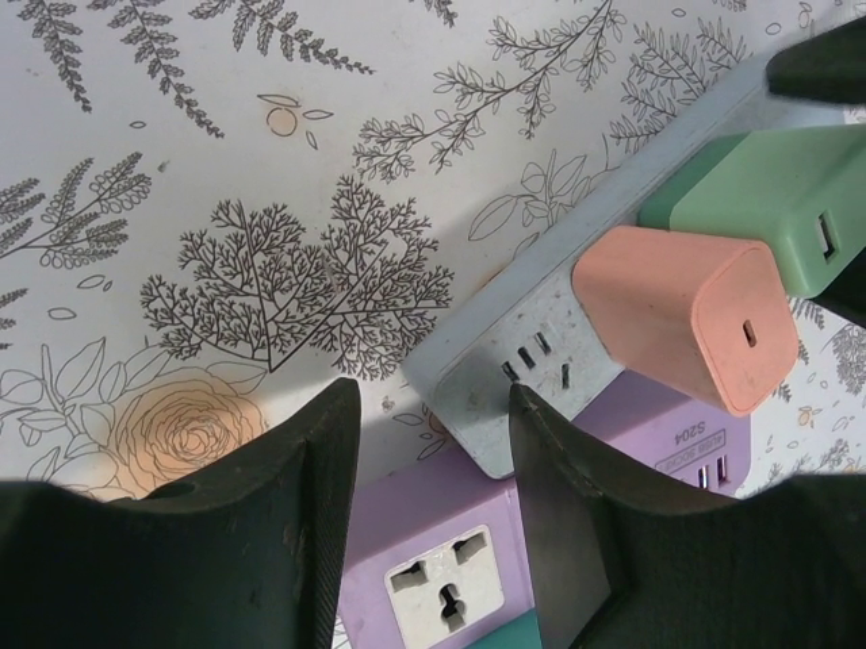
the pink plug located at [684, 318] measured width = 6 cm
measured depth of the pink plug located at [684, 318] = 12 cm
